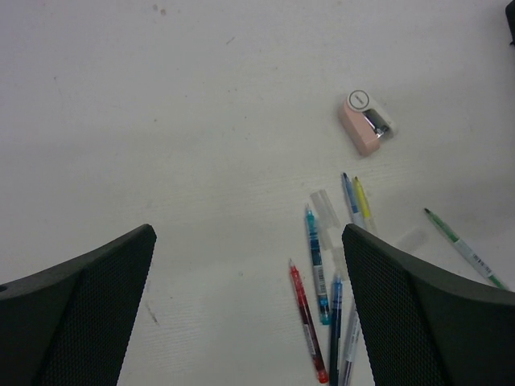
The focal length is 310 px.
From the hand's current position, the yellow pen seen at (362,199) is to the right.
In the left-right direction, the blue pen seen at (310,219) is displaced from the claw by 5.9 centimeters to the right.
